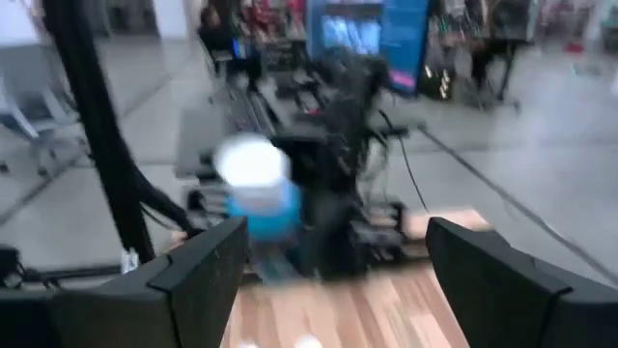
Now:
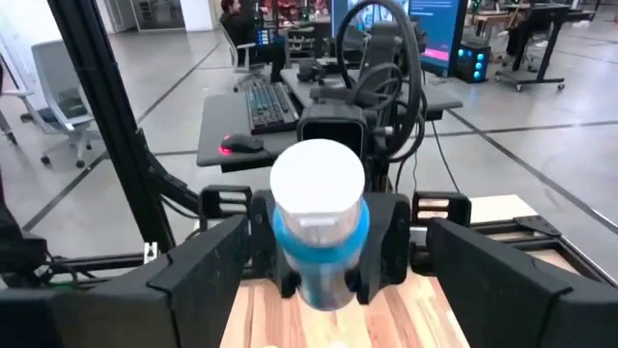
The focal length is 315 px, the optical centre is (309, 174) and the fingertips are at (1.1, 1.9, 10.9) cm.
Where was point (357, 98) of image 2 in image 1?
[330, 123]
